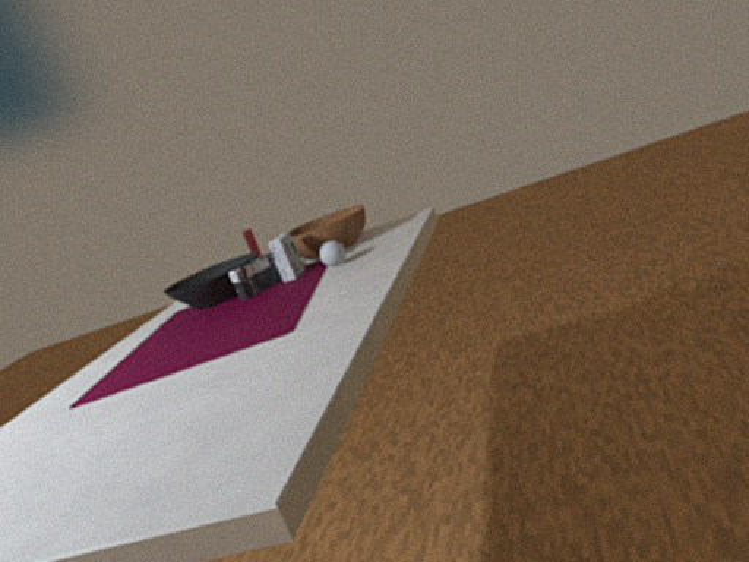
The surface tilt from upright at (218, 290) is 40 degrees.
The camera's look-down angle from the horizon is 12 degrees.
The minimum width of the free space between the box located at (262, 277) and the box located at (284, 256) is 1.4 centimetres.
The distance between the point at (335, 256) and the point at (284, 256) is 8.7 centimetres.
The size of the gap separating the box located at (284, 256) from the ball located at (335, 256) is 5.1 centimetres.
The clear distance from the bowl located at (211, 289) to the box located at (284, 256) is 5.1 centimetres.
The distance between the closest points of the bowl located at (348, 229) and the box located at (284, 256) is 2.9 centimetres.
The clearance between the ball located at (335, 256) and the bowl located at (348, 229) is 6.1 centimetres.
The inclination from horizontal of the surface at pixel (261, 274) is 90 degrees.
